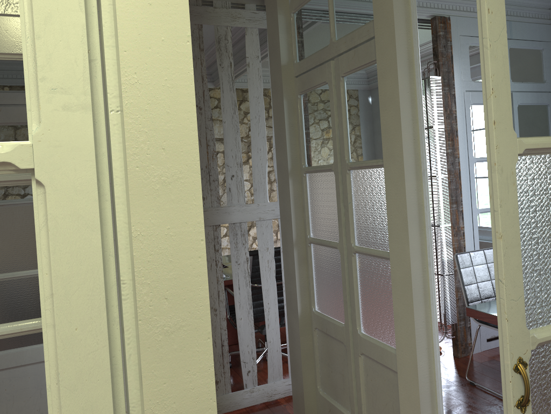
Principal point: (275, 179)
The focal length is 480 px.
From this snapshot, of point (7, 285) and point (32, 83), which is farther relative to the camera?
point (7, 285)

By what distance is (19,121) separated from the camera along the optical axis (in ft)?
8.93

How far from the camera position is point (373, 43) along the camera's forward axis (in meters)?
2.19

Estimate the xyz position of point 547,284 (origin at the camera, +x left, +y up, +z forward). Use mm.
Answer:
(-624, -238, 1093)

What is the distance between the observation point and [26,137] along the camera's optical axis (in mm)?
2748

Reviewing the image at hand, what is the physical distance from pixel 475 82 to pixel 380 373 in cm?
271

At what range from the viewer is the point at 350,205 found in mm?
2483

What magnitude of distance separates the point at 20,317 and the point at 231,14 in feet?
7.53

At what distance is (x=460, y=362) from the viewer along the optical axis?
379 centimetres

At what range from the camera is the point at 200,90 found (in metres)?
3.17

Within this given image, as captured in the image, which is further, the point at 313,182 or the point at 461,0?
the point at 461,0

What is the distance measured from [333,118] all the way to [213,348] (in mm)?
1726

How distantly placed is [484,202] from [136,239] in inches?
155

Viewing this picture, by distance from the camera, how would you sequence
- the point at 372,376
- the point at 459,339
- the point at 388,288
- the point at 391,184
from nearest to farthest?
the point at 391,184
the point at 388,288
the point at 372,376
the point at 459,339

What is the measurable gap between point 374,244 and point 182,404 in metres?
1.76

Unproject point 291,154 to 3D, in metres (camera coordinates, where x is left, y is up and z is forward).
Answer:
(-0.10, 0.16, 2.95)

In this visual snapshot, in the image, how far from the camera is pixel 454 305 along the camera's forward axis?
385 cm

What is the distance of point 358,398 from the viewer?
8.25ft

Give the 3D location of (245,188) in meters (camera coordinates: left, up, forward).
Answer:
(0.40, -0.11, 6.33)

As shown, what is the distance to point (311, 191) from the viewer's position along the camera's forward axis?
9.47 ft

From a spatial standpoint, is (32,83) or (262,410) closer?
(32,83)

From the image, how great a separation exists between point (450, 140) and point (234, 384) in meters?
2.58

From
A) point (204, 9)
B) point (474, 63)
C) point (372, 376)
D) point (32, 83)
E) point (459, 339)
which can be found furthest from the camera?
point (474, 63)
